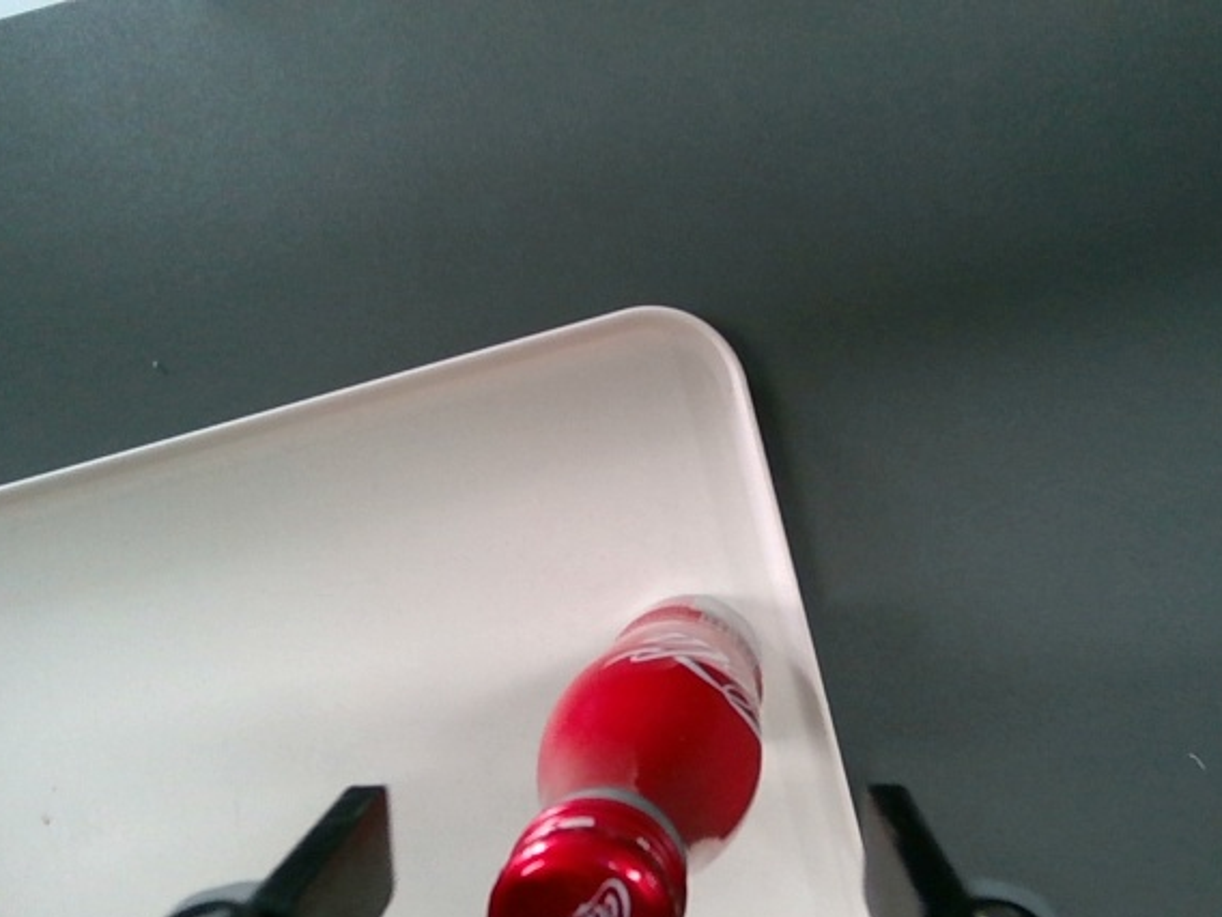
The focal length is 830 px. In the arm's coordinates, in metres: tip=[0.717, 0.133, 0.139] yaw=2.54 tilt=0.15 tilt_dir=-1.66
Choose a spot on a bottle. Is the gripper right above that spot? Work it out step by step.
Bottle: pixel (648, 765)
Going straight down, the gripper lands at: (618, 802)
Gap right in the image ~ 0.007 m
Gap up in the image ~ 0.010 m
Image right, in the arm's axes = (cos(yaw), sin(yaw)) = (cos(2.54), sin(2.54)) = (-0.824, 0.566)
Image up, in the arm's axes = (-sin(yaw), cos(yaw)) = (-0.566, -0.824)
Move = gap right * image right + gap up * image up = 0.007 * (-0.824, 0.566) + 0.010 * (-0.566, -0.824) = (-0.011, -0.004) m
Target = tip + move = (0.717, 0.133) + (-0.011, -0.004) = (0.706, 0.129) m
Distance to move = sqrt((-0.011)**2 + (-0.004)**2) = 0.012 m
Lined up (within 0.02 m)? 0.012 < 0.02, so yes
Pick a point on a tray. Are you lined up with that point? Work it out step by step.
Tray: pixel (265, 612)
Going straight down, the gripper lands at: (618, 802)
Gap right in the image ~ -0.155 m
Gap up in the image ~ 0.021 m
Image right, in the arm's axes = (cos(yaw), sin(yaw)) = (cos(2.54), sin(2.54)) = (-0.824, 0.566)
Image up, in the arm's axes = (-sin(yaw), cos(yaw)) = (-0.566, -0.824)
Move = gap right * image right + gap up * image up = -0.155 * (-0.824, 0.566) + 0.021 * (-0.566, -0.824) = (0.116, -0.105) m
Target = tip + move = (0.717, 0.133) + (0.116, -0.105) = (0.833, 0.028) m
Distance to move = sqrt(0.116**2 + (-0.105)**2) = 0.156 m
Lined up (within 0.02 m)? 0.156 >= 0.02, so no
